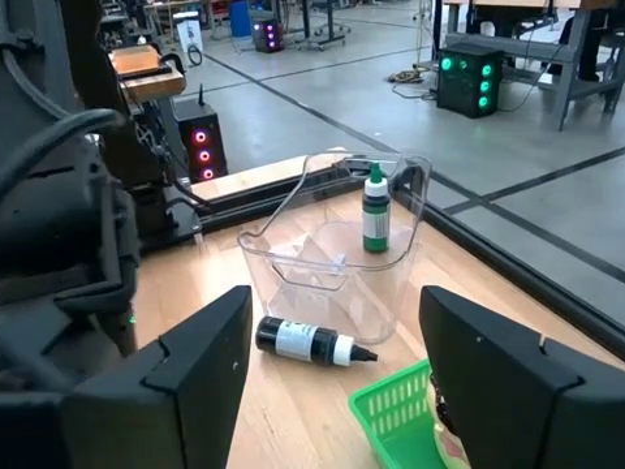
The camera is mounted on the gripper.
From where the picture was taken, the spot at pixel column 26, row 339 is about 0.14 meters away.
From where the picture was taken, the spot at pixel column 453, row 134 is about 3.11 meters away.
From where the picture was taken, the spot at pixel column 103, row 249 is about 0.20 meters away.
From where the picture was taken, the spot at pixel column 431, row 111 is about 3.55 meters away.
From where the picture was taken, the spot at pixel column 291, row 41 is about 6.18 meters away.
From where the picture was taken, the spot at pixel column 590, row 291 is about 1.67 meters away.
